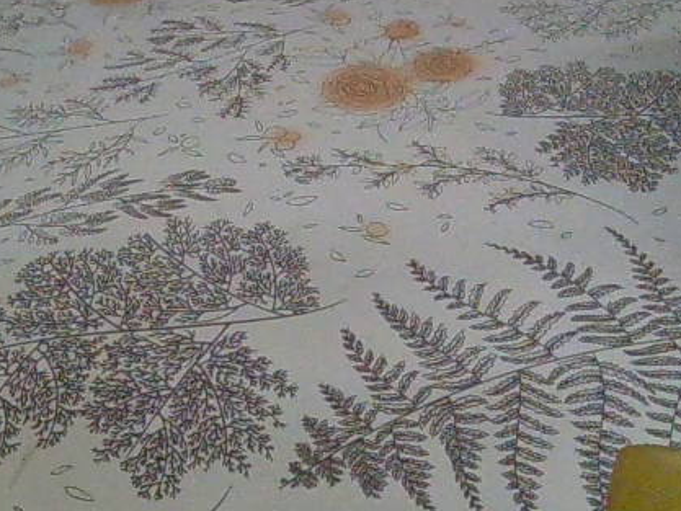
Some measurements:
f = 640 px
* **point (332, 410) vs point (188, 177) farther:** point (188, 177)
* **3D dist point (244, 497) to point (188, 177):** 0.136 m
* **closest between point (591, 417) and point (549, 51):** point (591, 417)
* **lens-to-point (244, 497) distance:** 0.169 m
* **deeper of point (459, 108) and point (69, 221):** point (459, 108)
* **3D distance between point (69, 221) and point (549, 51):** 0.237 m
